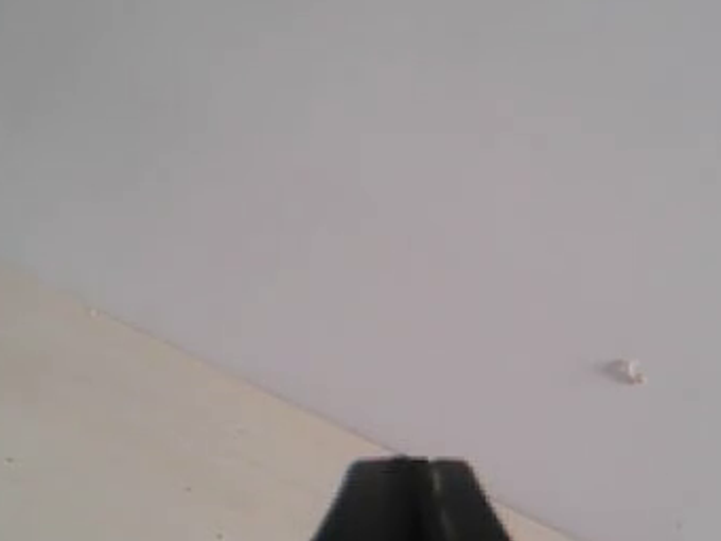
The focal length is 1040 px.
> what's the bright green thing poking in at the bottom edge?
it's black, not green
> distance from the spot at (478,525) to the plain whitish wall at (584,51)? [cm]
55.1 cm
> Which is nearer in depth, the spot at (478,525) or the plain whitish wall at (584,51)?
the spot at (478,525)
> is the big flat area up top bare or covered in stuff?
It's mostly bare, with just a small pale lump on the right.
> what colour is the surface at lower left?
It's a pale cream or beige.
